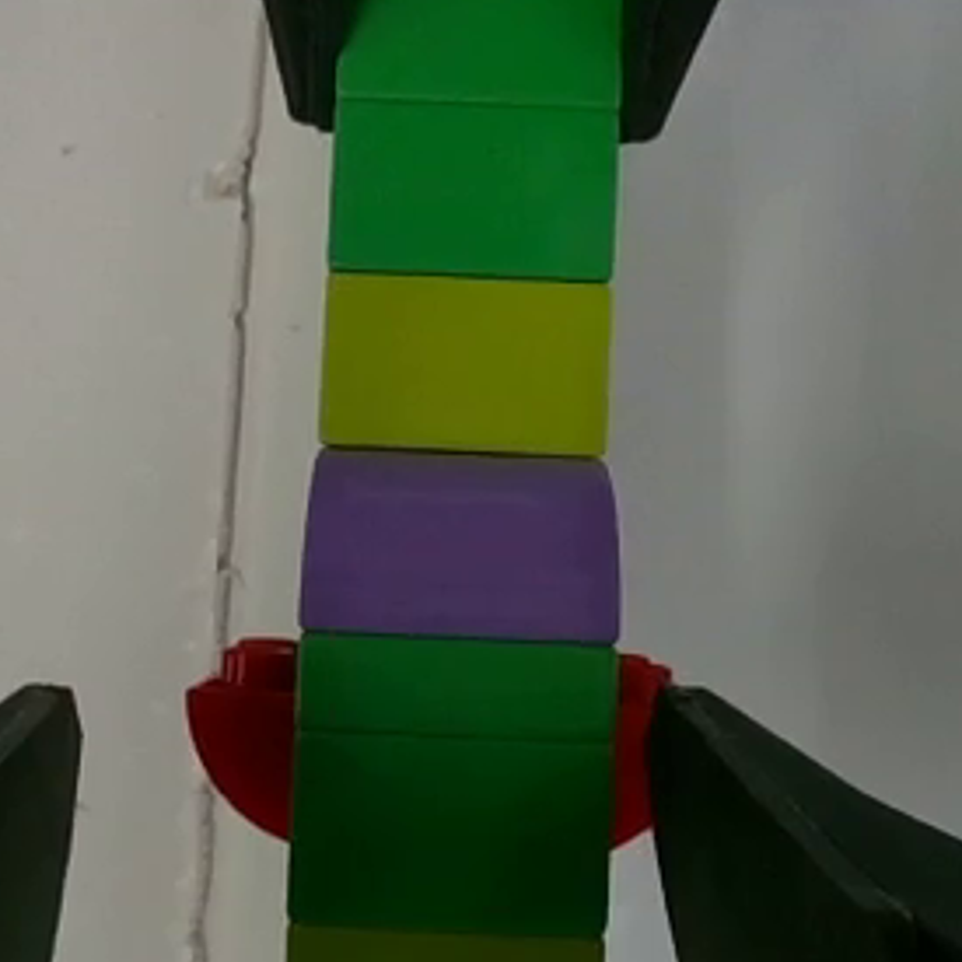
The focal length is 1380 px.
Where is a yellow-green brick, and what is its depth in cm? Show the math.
Pixel: (439, 365)
Endpoints: (327, 359), (607, 372)
Span in the image = sqrt((607 - 327)**2 + (372 - 359)**2) = 280 px
Physical span ~ 3.1 cm
Distance = focal length * physical span / span in the image = 1380 * 3.1 / 280 = 15.3 cm
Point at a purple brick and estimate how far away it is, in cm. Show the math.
Pixel: (421, 547)
Endpoints: (307, 539), (618, 552)
Span in the image = sqrt((618 - 307)**2 + (552 - 539)**2) = 311 px
Physical span ~ 3.2 cm
Distance = focal length * physical span / span in the image = 1380 * 3.2 / 311 = 14.2 cm
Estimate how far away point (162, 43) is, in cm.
37.6
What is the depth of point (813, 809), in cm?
10.8
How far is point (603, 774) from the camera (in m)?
0.14
